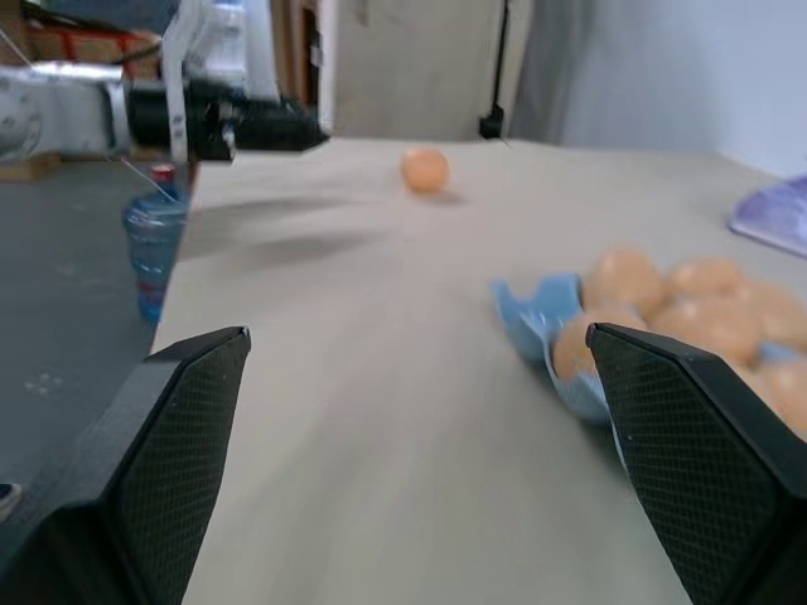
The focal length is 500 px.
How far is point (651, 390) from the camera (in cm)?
8.0
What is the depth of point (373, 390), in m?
0.23
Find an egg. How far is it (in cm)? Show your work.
Pixel: (424, 168)
Edge pixels: (401, 170), (449, 170)
Size in the image = 449 - 401 = 48 px
Real size ≈ 4.7 cm
Distance = focal length * real size / size in the image = 500 * 4.7 / 48 = 49.0 cm
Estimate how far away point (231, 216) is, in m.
0.40
